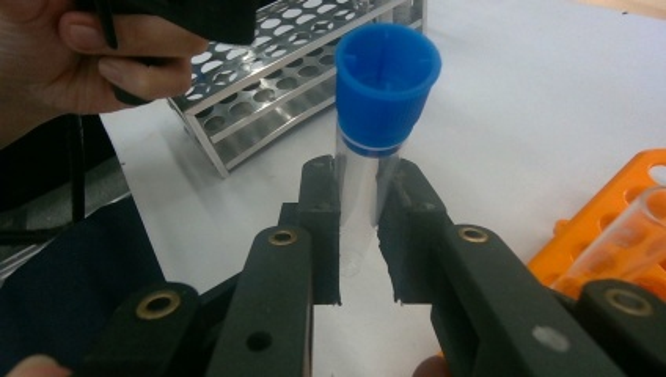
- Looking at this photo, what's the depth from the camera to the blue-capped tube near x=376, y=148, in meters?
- 0.070 meters
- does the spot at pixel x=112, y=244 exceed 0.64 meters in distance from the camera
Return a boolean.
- false
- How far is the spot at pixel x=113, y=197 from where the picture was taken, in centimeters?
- 120.2 centimeters
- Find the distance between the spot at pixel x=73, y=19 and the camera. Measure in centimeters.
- 15.0 centimeters
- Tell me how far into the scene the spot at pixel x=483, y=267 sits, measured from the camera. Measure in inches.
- 2.5 inches
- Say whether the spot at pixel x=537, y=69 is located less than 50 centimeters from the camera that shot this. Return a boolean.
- true
